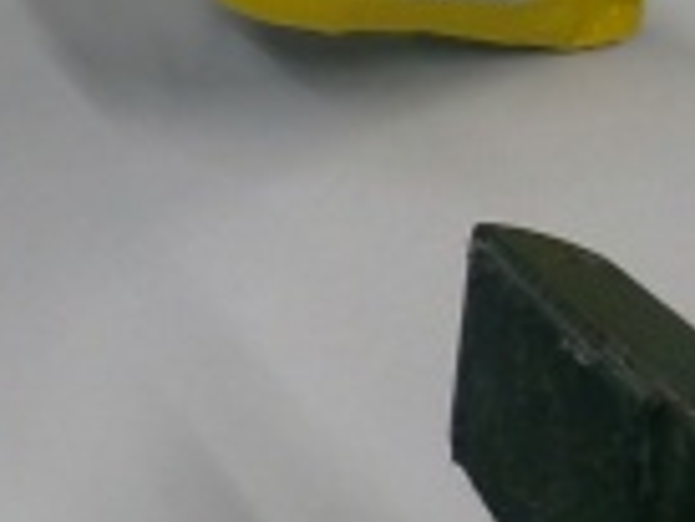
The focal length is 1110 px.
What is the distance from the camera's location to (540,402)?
9.1 centimetres

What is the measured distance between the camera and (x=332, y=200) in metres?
0.193

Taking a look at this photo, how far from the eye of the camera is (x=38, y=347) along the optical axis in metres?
0.173

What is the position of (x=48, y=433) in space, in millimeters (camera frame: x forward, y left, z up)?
(163, 45, -26)

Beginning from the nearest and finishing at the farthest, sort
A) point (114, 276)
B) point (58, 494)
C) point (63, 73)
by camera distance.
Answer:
point (58, 494) → point (114, 276) → point (63, 73)

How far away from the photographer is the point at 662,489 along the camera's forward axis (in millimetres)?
76

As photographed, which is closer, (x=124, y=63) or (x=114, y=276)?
(x=114, y=276)

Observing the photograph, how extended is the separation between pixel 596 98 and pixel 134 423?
10.3 centimetres

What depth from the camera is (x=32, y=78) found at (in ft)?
0.704

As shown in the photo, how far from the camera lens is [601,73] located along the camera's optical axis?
0.700 feet

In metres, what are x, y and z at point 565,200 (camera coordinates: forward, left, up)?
(0.193, -0.035, 0.010)

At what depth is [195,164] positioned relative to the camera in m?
0.199

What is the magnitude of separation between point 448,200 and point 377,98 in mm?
28

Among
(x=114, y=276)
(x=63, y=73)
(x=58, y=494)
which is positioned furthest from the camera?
(x=63, y=73)

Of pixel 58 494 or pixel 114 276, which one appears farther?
pixel 114 276

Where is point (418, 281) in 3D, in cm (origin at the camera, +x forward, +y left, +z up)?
(18.2, -1.0, -0.3)

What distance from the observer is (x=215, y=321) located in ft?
0.579

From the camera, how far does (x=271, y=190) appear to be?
195 mm

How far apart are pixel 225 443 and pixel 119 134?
0.231 feet

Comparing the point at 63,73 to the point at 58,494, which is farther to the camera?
the point at 63,73

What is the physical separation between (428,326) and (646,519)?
3.90 inches

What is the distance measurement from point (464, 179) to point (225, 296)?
4.7 centimetres

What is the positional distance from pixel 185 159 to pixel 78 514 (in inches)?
2.84
